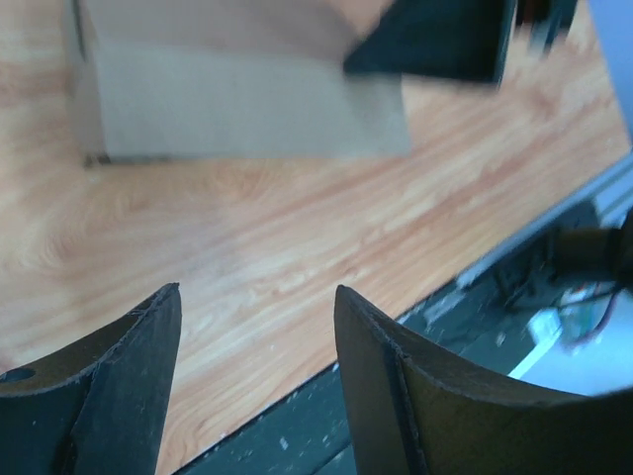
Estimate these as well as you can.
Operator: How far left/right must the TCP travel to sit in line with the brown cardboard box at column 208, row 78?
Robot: left: 0.9 in
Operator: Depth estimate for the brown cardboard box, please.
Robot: about 7.7 in
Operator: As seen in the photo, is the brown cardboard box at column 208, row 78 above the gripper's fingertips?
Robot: yes
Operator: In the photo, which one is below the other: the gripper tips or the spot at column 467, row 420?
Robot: the spot at column 467, row 420
